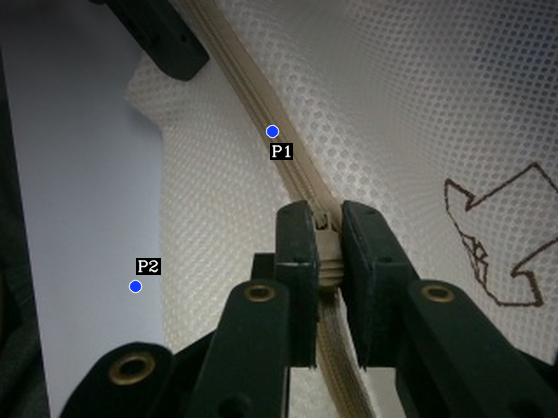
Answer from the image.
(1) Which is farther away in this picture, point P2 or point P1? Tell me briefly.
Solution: Point P2 is further away.
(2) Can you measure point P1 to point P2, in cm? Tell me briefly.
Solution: Looks like 10.4 centimeters.
